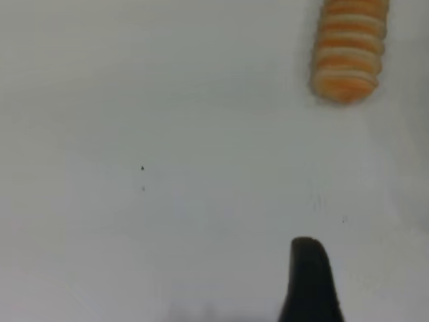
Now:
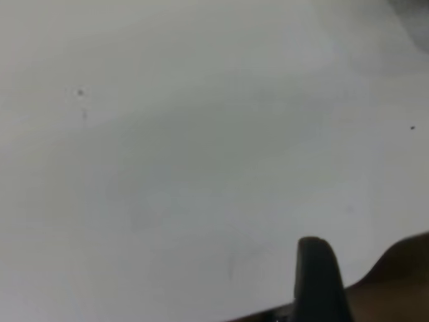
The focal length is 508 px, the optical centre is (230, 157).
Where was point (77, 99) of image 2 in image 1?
[136, 176]
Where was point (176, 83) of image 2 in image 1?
[233, 180]
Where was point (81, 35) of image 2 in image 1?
[152, 113]
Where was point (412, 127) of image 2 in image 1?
out of view
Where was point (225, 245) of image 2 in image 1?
out of view
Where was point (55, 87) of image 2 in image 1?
[118, 160]
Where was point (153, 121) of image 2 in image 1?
[203, 213]
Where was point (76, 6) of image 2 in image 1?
[153, 83]
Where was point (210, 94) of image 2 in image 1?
[263, 198]
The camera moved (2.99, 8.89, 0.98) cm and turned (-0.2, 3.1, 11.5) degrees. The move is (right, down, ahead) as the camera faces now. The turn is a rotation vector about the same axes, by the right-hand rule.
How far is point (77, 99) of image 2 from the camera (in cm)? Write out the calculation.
Match in image 1: (136, 176)
Lens distortion: small
Corrected for the turn = (136, 176) rotated by (0.2, -3.1, -11.5) degrees = (113, 196)
Shift in y = 196 - 99 = 97 px
Pixels from centre = 196 - 157 = 39 px
Depth = (focal length * move down - pixels from centre * move ahead) / shift = (508 * 8.89 - 39 * 0.98) / 97 = (4516.12 - 38.22) / 97 = 4477.9 / 97 = 46.2 cm
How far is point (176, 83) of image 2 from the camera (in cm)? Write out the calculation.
Match in image 1: (233, 180)
Lens distortion: small
Corrected for the turn = (233, 180) rotated by (0.2, -3.1, -11.5) degrees = (210, 180)
Shift in y = 180 - 83 = 97 px
Pixels from centre = 180 - 157 = 23 px
Depth = (focal length * move down - pixels from centre * move ahead) / shift = (508 * 8.89 - 23 * 0.98) / 97 = (4516.12 - 22.54) / 97 = 4493.58 / 97 = 46.3 cm
